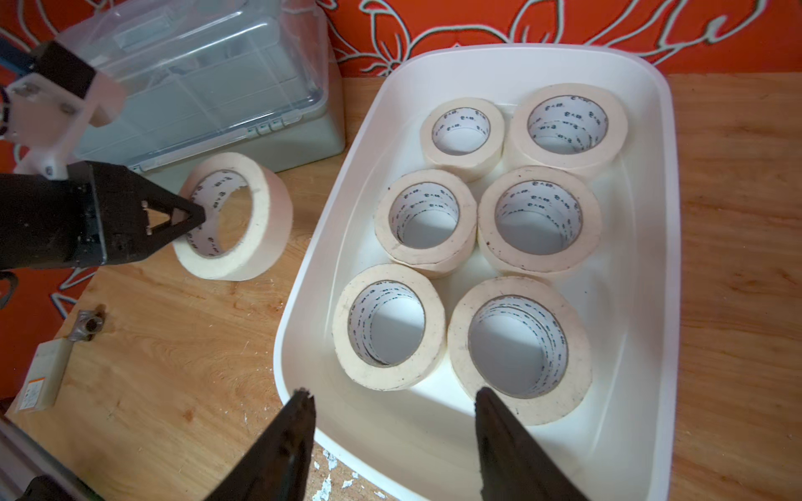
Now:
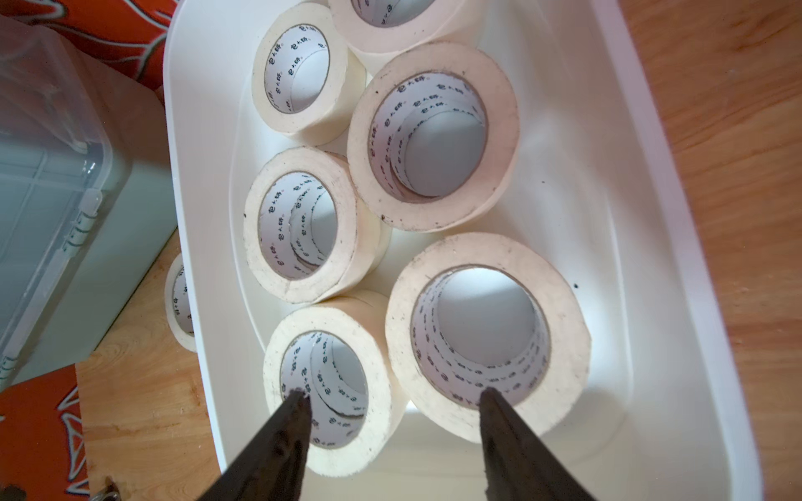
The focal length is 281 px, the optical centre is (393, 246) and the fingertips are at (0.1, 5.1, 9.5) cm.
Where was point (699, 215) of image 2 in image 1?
[676, 369]
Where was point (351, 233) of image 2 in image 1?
[462, 240]
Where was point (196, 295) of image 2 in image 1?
[328, 216]
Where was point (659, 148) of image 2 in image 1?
[673, 314]
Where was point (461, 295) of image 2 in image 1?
[495, 328]
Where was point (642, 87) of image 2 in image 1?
[677, 274]
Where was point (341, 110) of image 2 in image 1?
[477, 171]
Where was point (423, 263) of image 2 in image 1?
[502, 283]
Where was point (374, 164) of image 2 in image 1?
[495, 212]
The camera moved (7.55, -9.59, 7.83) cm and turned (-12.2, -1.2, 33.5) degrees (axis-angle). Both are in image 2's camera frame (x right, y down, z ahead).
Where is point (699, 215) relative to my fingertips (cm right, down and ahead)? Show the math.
In image 1: (676, 369)
Lens distortion: small, but non-square pixels can throw off triangulation
Depth by eye ≈ 18.7 cm
Right of the camera ≈ 20.4 cm
Down from the camera ≈ -1.9 cm
From the fingertips = (right, down, depth) - fingertips = (20.4, -1.9, 18.7) - (0.1, 5.1, 9.5) = (20.3, -7.0, 9.2) cm
Between the fingers? no
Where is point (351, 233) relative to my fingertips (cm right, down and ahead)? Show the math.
In image 1: (462, 240)
Lens distortion: small
Corrected for the turn = (462, 240) rotated by (12.2, 1.2, -33.5) degrees = (438, 141)
Disparity in y = 141 - 233 = -92 px
Pixels from centre = 141 - 246 = -105 px
Depth = (focal length × move down - pixels from centre × move ahead) / disparity = (281 × (-9.59) - (-105) × 7.83) / (-92) = (-2694.79 - (-822.15)) / (-92) = -1872.64 / (-92) = 20.4 cm
Right of the camera ≈ -3.1 cm
Down from the camera ≈ -0.8 cm
From the fingertips = (right, down, depth) - fingertips = (-3.1, -0.8, 20.4) - (0.1, 5.1, 9.5) = (-3.2, -5.9, 10.9) cm
Between the fingers? no
